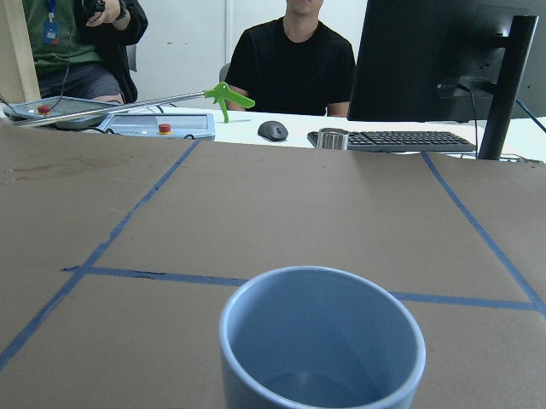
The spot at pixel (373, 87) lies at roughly 72.3 cm from the camera.
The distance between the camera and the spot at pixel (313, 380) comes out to 20.3 cm.
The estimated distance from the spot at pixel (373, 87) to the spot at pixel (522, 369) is 55.9 cm.
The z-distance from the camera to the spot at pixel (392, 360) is 16.8 cm.
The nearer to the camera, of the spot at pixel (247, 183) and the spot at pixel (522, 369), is the spot at pixel (522, 369).
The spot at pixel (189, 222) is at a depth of 43.7 cm.
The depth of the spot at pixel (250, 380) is 12.7 cm.
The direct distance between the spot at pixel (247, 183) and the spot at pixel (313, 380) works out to 36.6 cm.
